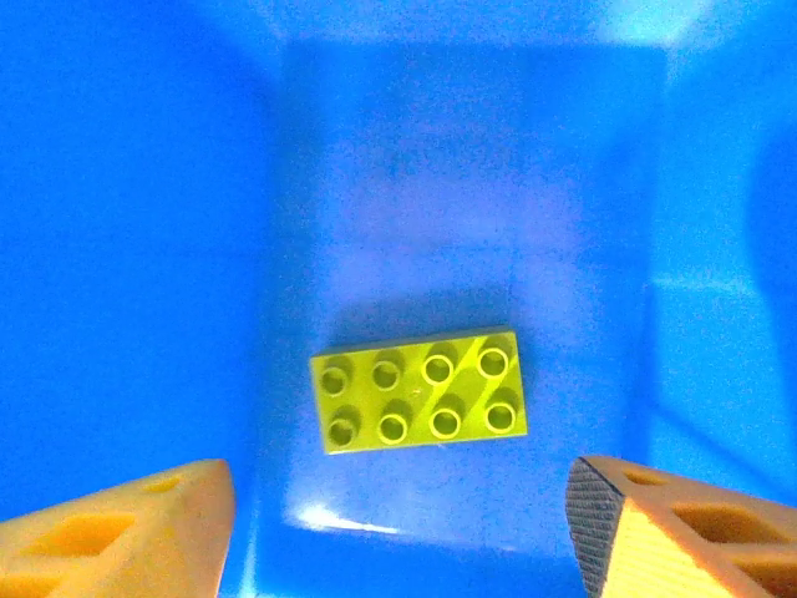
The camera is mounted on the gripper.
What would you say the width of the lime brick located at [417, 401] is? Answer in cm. Approximately 3.3cm.
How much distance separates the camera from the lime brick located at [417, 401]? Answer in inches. That's 6.0in.
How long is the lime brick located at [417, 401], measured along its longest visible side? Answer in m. It's about 0.064m long.
